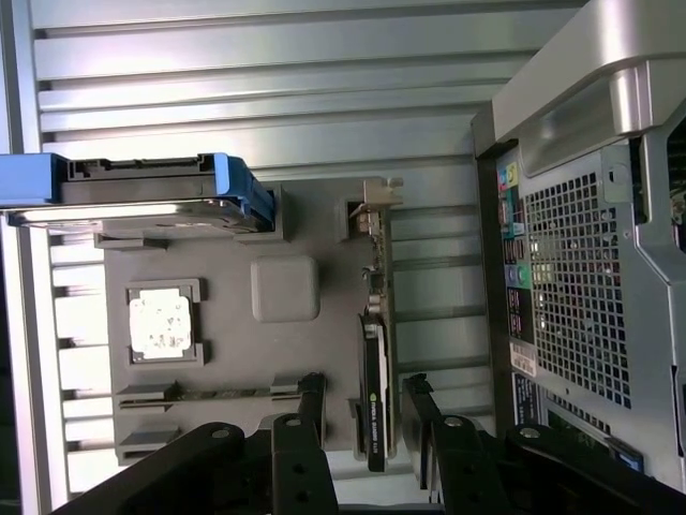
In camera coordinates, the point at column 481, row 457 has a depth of eight centimetres.
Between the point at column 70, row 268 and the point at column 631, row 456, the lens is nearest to the point at column 631, row 456.
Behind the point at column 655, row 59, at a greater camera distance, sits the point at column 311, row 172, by sixteen centimetres.
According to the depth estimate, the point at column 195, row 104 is thirty-three centimetres from the camera.
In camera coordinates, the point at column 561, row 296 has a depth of twenty-four centimetres.
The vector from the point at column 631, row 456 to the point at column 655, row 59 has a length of seventeen centimetres.
